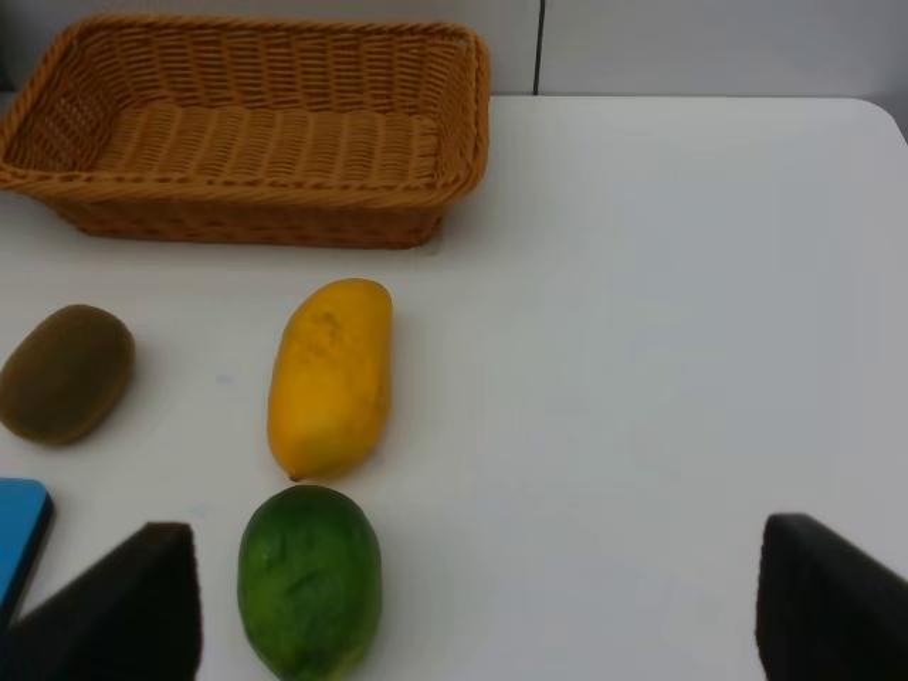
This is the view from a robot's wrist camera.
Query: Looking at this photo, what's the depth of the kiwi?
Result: 42.8 cm
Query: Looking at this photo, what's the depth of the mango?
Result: 40.5 cm
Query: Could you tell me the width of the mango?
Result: 5.8 cm
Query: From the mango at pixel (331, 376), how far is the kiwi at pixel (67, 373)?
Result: 13.5 cm
